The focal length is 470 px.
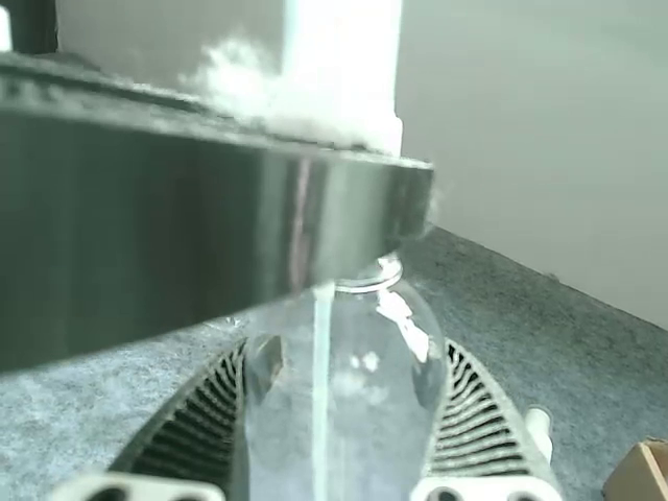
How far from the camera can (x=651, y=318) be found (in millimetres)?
423

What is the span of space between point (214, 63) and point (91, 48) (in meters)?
0.215

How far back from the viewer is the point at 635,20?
347mm

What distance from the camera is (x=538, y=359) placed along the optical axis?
13.54 inches

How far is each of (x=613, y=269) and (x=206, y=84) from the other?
1.570 feet

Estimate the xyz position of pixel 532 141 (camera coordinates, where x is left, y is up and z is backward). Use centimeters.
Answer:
(-16.3, 9.6, -41.3)

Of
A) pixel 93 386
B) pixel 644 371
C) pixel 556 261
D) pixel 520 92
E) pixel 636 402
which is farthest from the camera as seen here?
pixel 556 261

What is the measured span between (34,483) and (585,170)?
42.7 centimetres

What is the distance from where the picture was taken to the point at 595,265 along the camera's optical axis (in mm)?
429

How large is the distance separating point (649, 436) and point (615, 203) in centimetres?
19.1

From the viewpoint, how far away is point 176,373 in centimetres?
26.1

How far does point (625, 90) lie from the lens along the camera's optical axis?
0.368 metres

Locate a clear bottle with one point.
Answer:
(334, 387)

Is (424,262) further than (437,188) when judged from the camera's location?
No

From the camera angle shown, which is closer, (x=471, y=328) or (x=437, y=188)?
(x=471, y=328)

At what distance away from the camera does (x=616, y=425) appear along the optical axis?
0.307 m

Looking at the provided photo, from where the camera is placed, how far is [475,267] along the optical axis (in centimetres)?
43.2

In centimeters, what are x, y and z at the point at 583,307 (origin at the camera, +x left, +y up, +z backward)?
(-21.0, -5.0, -41.8)
